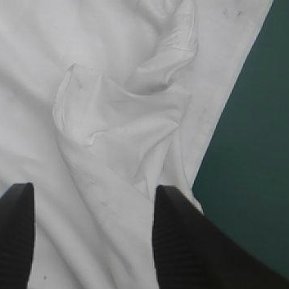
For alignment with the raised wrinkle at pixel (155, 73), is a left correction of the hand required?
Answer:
No.
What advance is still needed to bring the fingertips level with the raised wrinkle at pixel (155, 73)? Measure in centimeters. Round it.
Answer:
Approximately 16 centimeters.
